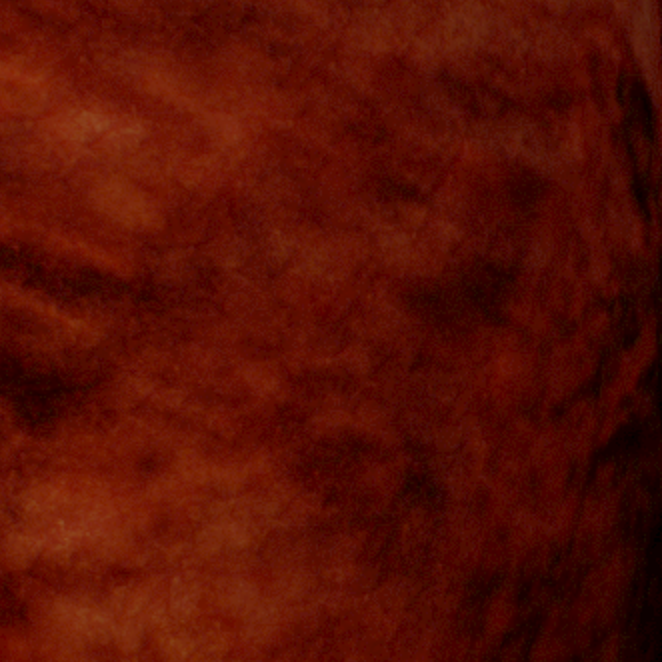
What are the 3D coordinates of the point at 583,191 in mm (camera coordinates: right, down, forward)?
(905, -491, 2218)

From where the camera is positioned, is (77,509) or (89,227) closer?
(77,509)

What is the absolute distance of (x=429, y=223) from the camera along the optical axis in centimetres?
200

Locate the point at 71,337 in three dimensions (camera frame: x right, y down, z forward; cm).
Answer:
(-64, 3, 178)

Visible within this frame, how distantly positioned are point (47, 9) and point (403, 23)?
981 mm

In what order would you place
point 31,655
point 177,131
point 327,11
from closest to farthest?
point 31,655 → point 177,131 → point 327,11

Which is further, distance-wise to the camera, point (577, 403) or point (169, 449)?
point (577, 403)

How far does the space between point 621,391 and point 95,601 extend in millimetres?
2063

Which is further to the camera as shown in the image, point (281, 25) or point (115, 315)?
point (281, 25)

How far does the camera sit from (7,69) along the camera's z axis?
1905 mm

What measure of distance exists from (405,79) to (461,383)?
95 cm

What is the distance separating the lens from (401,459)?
6.14 feet

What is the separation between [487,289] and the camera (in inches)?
78.9

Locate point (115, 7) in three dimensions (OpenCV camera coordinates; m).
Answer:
(-0.56, -0.87, 1.99)

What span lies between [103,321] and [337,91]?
94cm

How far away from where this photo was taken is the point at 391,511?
1.84 m

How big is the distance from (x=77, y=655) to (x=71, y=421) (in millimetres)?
596

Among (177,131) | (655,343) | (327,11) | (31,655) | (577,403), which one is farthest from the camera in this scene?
(655,343)

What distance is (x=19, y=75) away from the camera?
191 centimetres

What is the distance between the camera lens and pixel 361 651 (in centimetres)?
176

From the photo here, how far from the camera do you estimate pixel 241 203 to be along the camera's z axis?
1908mm

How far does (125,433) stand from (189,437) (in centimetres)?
16

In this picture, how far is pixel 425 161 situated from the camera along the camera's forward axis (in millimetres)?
2032
